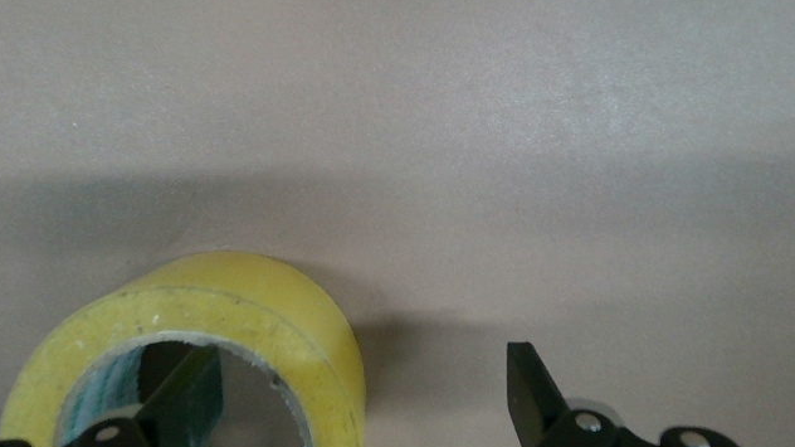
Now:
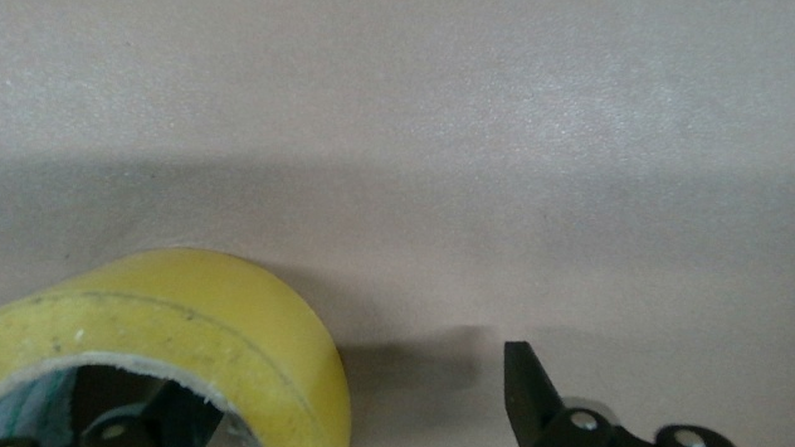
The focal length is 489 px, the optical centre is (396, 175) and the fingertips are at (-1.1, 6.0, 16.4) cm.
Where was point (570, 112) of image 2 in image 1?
[533, 122]
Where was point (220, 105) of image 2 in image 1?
[245, 132]
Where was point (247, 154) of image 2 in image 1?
[269, 171]
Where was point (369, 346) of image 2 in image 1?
[377, 323]
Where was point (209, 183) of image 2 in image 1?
[239, 196]
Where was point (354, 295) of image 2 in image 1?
[362, 282]
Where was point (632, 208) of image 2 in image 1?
[589, 199]
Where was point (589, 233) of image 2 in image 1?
[554, 222]
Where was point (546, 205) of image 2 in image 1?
[518, 200]
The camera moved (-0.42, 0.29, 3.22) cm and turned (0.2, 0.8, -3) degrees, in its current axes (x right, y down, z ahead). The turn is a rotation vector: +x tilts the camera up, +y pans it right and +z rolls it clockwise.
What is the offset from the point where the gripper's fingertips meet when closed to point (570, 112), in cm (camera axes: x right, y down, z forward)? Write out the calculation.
Same point in image 1: (533, 122)
Lens distortion: small
With the camera's turn undone = (533, 122) rotated by (-0.2, -0.8, 3) degrees = (528, 131)
Disparity in x = 528 - 570 = -42 px
Pixels from centre = 528 - 396 = 132 px
Depth = (focal length * move right - pixels from centre * move ahead) / disparity = (489 * (-0.42) - 132 * 3.22) / (-42) = (-205.38 - 425.04) / (-42) = -630.42 / (-42) = 15.0 cm
Right of the camera = (x - centre x) * depth / focal length = (570 - 396) * 15.0 / 489 = 5.3 cm
Down from the camera = (y - centre y) * depth / focal length = (112 - 175) * 15.0 / 489 = -1.9 cm
From the fingertips = (right, down, depth) - fingertips = (5.3, -1.9, 15.0) - (-1.1, 6.0, 16.4) = (6.4, -7.9, -1.4) cm
Between the fingers? no
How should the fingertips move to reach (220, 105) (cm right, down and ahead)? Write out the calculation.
Same point in image 1: (245, 132)
Lens distortion: small
With the camera's turn undone = (245, 132) rotated by (-0.2, -0.8, 3) degrees = (240, 125)
Disparity in x = 240 - 220 = 20 px
Pixels from centre = 240 - 396 = -156 px
Depth = (focal length * move right - pixels from centre * move ahead) / disparity = (489 * (-0.42) - (-156) * 3.22) / 20 = (-205.38 - (-502.32)) / 20 = 296.94 / 20 = 14.8 cm
Right of the camera = (x - centre x) * depth / focal length = (220 - 396) * 14.8 / 489 = -5.3 cm
Down from the camera = (y - centre y) * depth / focal length = (105 - 175) * 14.8 / 489 = -2.1 cm
From the fingertips = (right, down, depth) - fingertips = (-5.3, -2.1, 14.8) - (-1.1, 6.0, 16.4) = (-4.2, -8.1, -1.6) cm
Between the fingers? no
